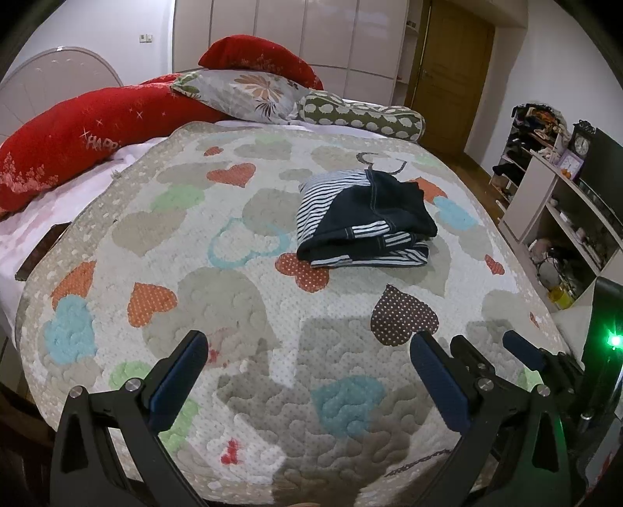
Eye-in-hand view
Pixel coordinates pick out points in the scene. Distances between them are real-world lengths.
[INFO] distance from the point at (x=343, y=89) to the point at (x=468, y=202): 191.5 cm
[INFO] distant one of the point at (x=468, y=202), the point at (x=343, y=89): The point at (x=343, y=89)
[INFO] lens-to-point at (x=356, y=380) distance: 17.6 cm
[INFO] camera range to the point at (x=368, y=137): 63.1 cm
